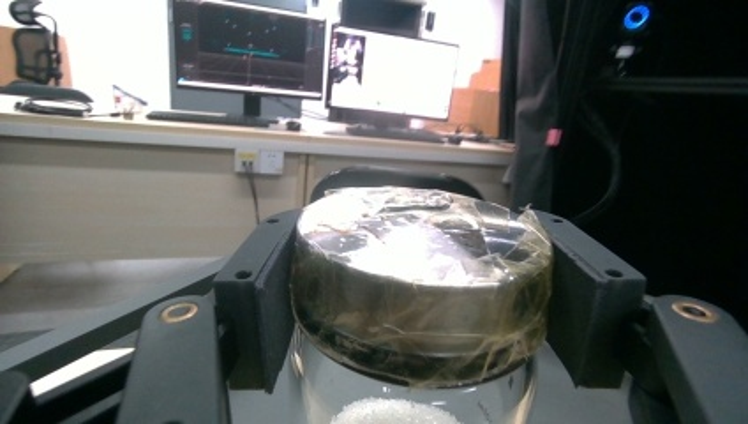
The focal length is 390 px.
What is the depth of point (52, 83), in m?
2.27
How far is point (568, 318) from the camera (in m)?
0.08
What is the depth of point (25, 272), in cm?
145.7
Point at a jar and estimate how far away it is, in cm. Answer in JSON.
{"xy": [422, 269], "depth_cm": 7.0}
